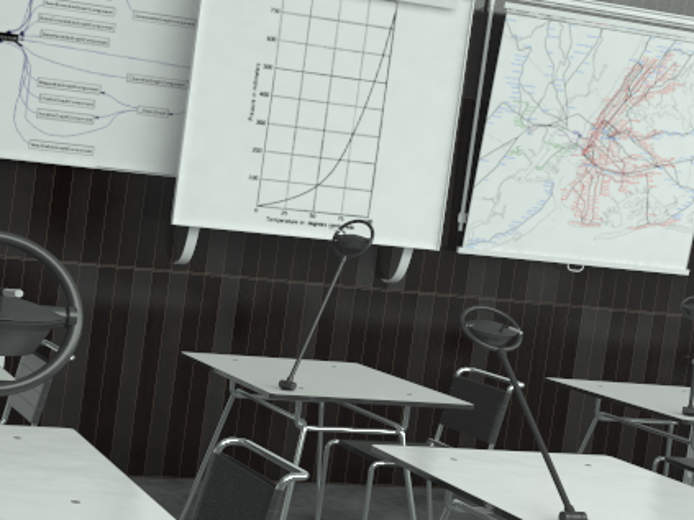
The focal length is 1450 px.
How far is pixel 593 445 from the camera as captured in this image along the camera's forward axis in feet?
22.7

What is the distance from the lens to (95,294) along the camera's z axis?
5.91 metres

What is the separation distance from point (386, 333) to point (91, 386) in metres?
1.34

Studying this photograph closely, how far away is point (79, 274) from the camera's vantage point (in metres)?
5.88

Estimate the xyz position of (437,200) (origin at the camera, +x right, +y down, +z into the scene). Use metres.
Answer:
(0.38, -0.25, 6.23)

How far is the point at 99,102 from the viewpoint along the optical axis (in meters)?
5.81

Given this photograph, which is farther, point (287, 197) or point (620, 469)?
point (287, 197)

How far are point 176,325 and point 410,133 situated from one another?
1.27 meters

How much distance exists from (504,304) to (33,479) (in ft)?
13.5

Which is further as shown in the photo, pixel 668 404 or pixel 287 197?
pixel 287 197

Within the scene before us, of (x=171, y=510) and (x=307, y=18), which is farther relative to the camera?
(x=307, y=18)

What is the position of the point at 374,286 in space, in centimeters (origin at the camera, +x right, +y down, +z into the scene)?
(12, 12, 640)

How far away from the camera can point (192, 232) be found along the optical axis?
5876mm

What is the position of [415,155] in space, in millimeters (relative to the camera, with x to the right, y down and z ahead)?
(287, -442, 6169)

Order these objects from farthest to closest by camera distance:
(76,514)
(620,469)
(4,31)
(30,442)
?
(4,31)
(620,469)
(30,442)
(76,514)

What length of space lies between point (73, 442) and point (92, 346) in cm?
277

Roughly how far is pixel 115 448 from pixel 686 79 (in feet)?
10.0

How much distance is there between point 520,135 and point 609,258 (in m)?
0.75

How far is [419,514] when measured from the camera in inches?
237

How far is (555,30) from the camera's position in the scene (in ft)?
21.2

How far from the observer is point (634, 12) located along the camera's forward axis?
6786 mm

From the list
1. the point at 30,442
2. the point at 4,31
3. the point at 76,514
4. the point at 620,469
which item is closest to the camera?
the point at 76,514

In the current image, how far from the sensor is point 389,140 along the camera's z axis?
6.11m
